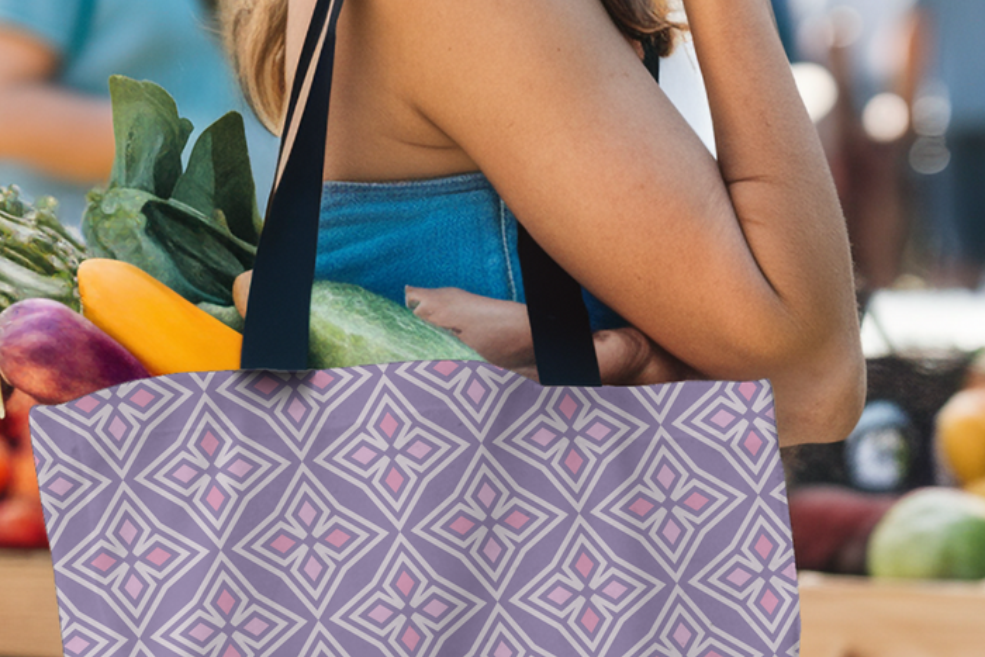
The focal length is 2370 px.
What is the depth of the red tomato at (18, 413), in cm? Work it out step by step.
Endpoints: (21, 390), (15, 446)
Physical size: about 8.2 cm
Apparent size = sqrt((21 - 15)^2 + (446 - 390)^2) = 56 px
Depth = focal length * physical size / apparent size = 2370 * 8.2 / 56 = 347.0 cm
